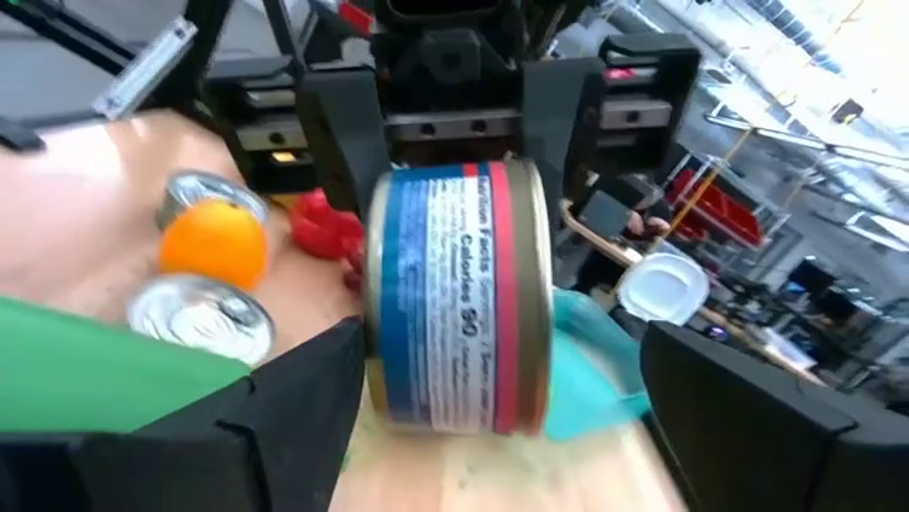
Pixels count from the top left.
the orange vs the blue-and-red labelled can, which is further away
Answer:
orange
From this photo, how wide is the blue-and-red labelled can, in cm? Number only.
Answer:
4.3
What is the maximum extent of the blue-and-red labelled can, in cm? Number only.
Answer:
7.0
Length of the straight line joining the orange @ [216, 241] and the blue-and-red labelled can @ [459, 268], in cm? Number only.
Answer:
26.7
